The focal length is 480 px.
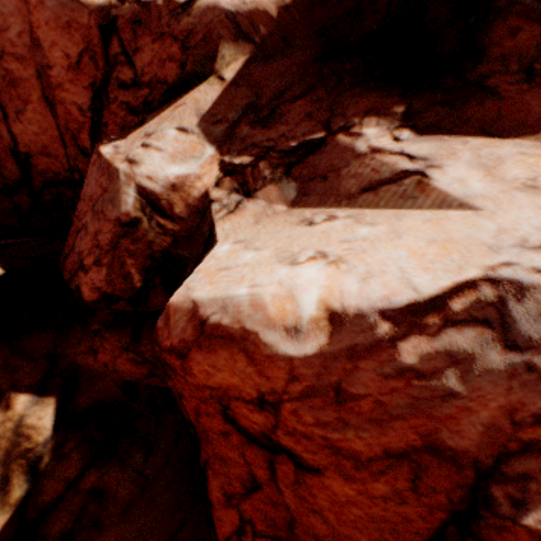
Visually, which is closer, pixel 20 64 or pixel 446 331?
pixel 446 331

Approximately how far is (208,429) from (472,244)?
17.6ft

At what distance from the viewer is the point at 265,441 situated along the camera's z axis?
25.2ft

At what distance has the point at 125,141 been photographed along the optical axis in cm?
1256

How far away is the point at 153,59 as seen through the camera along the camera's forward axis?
564 inches

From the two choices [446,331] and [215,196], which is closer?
[446,331]

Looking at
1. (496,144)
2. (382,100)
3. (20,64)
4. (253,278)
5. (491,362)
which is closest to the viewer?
(491,362)

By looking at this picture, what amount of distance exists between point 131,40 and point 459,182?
36.1 feet

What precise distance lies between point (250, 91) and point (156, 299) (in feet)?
20.4

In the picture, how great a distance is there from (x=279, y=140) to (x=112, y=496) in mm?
8799

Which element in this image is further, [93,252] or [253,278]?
[93,252]

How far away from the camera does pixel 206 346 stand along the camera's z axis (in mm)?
7216

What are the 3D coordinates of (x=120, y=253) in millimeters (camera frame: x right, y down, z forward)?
(-3431, -371, 10756)

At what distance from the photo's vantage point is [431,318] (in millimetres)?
6662

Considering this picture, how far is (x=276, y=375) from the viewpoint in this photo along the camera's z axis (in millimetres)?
6735

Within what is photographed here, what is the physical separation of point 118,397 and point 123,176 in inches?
199

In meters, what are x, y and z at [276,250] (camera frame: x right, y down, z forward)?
(0.08, -0.35, 8.94)

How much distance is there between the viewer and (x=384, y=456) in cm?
692

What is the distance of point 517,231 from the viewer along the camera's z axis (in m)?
8.08

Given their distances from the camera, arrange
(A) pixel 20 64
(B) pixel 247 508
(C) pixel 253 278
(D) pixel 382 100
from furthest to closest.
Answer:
(A) pixel 20 64
(D) pixel 382 100
(B) pixel 247 508
(C) pixel 253 278

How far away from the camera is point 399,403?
650 centimetres

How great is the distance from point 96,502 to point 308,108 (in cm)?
1031

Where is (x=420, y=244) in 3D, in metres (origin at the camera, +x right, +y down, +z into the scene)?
(2.36, -0.40, 7.99)
